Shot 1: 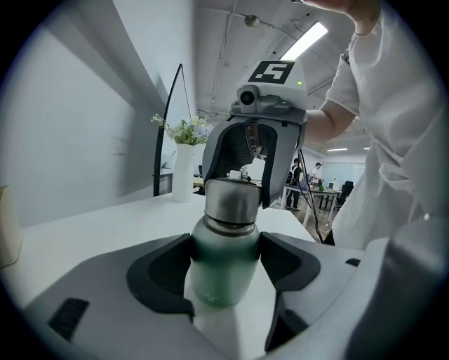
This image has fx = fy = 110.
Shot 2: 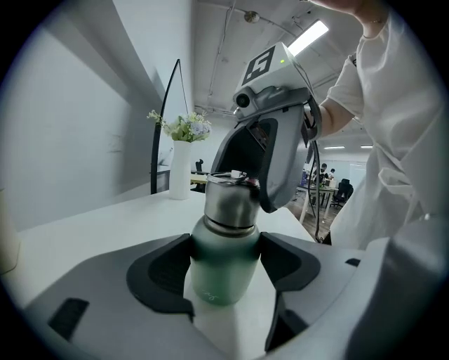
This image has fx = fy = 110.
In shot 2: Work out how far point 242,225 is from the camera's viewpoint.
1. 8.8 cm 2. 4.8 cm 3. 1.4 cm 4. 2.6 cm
1
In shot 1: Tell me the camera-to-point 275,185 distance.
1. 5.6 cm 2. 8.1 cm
2
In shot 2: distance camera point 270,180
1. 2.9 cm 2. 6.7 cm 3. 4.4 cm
2
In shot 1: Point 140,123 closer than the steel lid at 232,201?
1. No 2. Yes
1
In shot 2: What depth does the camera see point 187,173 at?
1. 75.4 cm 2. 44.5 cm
2
